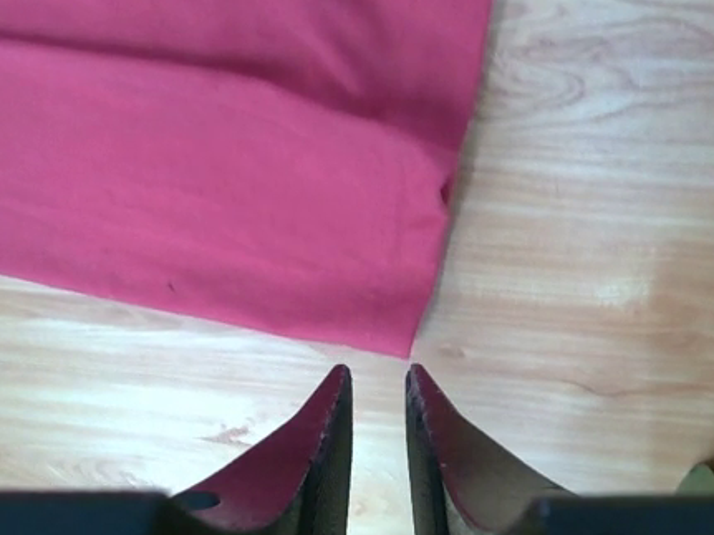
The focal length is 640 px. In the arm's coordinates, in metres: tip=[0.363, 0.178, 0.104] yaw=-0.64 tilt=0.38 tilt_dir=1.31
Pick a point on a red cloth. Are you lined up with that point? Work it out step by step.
Red cloth: pixel (179, 106)
Where the gripper would land: (417, 235)
Gap right in the picture ≈ -0.079 m
Gap up in the picture ≈ 0.042 m
Picture right, in the arm's axes = (cos(yaw), sin(yaw)) = (cos(-0.64), sin(-0.64)) = (0.802, -0.597)
Picture up, in the arm's axes = (-sin(yaw), cos(yaw)) = (0.597, 0.802)
Move = gap right * picture right + gap up * picture up = -0.079 * (0.802, -0.597) + 0.042 * (0.597, 0.802) = (-0.038, 0.081) m
New position = tip + move = (0.363, 0.178) + (-0.038, 0.081) = (0.325, 0.259) m
Distance to move = sqrt((-0.038)^2 + 0.081^2) = 0.089 m
Lined up (within 0.02 m)? 0.089 >= 0.02, so no
